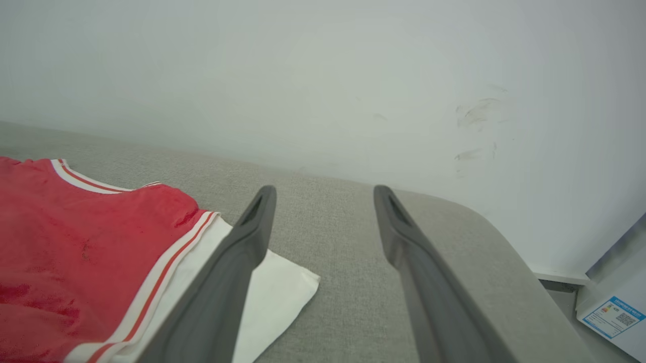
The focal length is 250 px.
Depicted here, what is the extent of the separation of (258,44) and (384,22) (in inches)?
9.21

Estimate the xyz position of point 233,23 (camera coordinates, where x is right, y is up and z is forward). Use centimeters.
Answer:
(-16.4, 28.7, 44.7)

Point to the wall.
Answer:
(302, 76)

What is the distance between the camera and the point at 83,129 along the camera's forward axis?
0.578 metres

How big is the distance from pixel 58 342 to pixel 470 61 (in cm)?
62.8

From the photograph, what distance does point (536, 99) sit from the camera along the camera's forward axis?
47.4 cm

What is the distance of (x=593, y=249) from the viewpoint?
658 millimetres

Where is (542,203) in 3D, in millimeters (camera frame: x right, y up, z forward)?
(542, -60, 592)

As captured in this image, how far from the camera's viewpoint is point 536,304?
0.831 feet

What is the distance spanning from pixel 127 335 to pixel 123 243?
0.085 m

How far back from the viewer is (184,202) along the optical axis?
0.852 ft

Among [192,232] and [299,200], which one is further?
[299,200]

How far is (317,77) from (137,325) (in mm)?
456

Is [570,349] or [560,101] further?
[560,101]

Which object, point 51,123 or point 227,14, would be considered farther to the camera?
point 51,123

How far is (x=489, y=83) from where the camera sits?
1.532 feet

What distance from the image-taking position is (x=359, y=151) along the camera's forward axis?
0.554 m

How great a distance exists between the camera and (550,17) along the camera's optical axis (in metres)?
0.407
